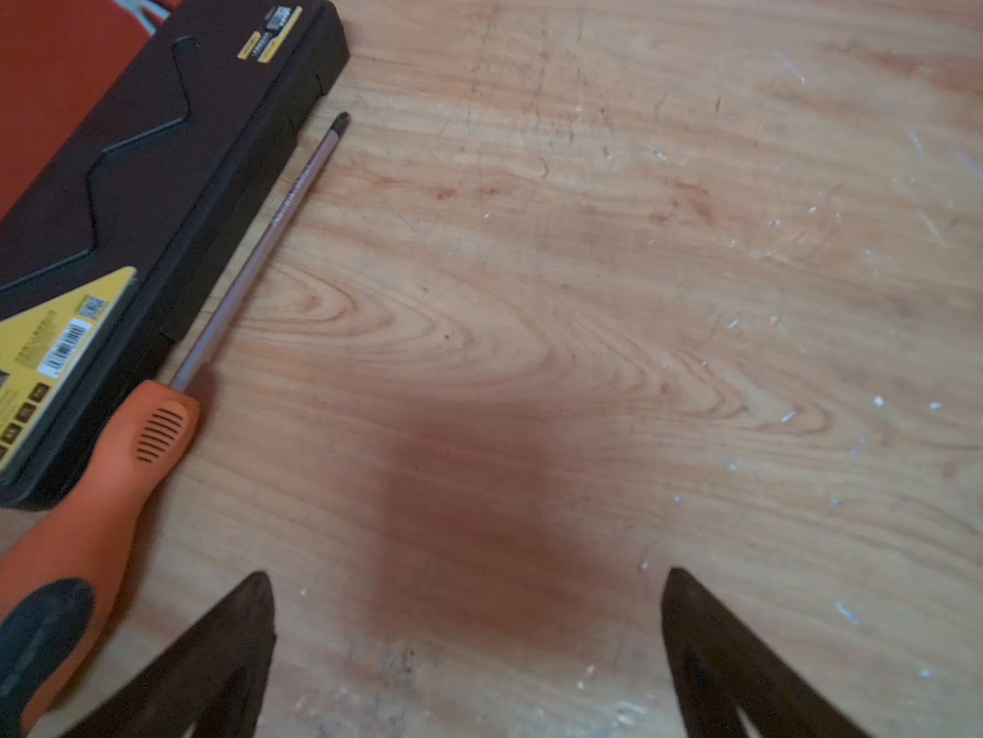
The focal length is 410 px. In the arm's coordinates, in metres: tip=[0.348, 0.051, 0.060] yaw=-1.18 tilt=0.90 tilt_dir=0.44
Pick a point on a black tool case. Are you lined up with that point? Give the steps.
Black tool case: pixel (74, 298)
Spot straight below the gripper: (474, 580)
Error right in the picture ≈ -0.155 m
Error up in the picture ≈ 0.093 m
Picture right, in the arm's axes = (cos(yaw), sin(yaw)) = (cos(-1.18), sin(-1.18)) = (0.381, -0.925)
Picture up, in the arm's axes = (-sin(yaw), cos(yaw)) = (0.925, 0.381)
Move = error right × picture right + error up × picture up = -0.155 × (0.381, -0.925) + 0.093 × (0.925, 0.381) = (0.027, 0.179) m
New position = tip + move = (0.348, 0.051) + (0.027, 0.179) = (0.375, 0.230) m
Length of the move = √(0.027² + 0.179²) = 0.181 m
Lined up (within 0.02 m)? 0.181 ≥ 0.02, so no
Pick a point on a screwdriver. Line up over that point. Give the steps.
Screwdriver: pixel (24, 631)
Spot straight below the gripper: (474, 580)
Error right in the picture ≈ -0.128 m
Error up in the picture ≈ -0.012 m
Picture right, in the arm's axes = (cos(yaw), sin(yaw)) = (cos(-1.18), sin(-1.18)) = (0.381, -0.925)
Picture up, in the arm's axes = (-sin(yaw), cos(yaw)) = (0.925, 0.381)
Move = error right × picture right + error up × picture up = -0.128 × (0.381, -0.925) + (-0.012) × (0.925, 0.381) = (-0.060, 0.114) m
New position = tip + move = (0.348, 0.051) + (-0.060, 0.114) = (0.288, 0.165) m
Length of the move = √((-0.060)² + 0.114²) = 0.129 m
Lined up to begin with (within 0.02 m)? 0.129 ≥ 0.02, so no
